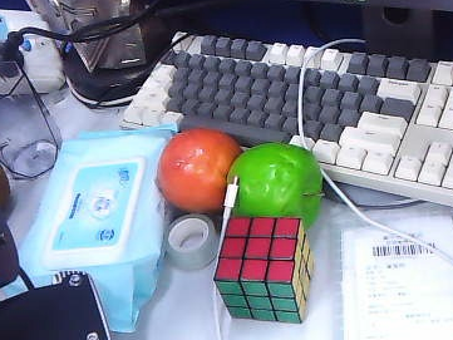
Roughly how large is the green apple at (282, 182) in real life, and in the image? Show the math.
Real size ≈ 7.7 cm
Opposite edges: (228, 174), (321, 189)
Size in the image = √((321 - 228)² + (189 - 174)²) = 94 px
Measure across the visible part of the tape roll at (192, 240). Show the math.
Real size ≈ 4.8 cm
Opposite edges: (192, 215), (192, 269)
Size in the image = 269 - 215 = 54 px
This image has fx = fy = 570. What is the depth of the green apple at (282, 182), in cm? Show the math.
Depth = focal length × real size / size in the image = 570 × 7.7 / 94 = 46.7 cm
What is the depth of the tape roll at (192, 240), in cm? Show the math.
Depth = focal length × real size / size in the image = 570 × 4.8 / 54 = 50.7 cm
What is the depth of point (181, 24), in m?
0.682
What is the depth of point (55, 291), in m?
0.327
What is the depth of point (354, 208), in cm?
48.5
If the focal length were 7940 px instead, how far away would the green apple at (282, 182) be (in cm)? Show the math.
Depth = focal length × real size / size in the image = 7940 × 7.7 / 94 = 650.4 cm
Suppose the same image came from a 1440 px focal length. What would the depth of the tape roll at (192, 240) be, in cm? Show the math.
Depth = focal length × real size / size in the image = 1440 × 4.8 / 54 = 128.0 cm
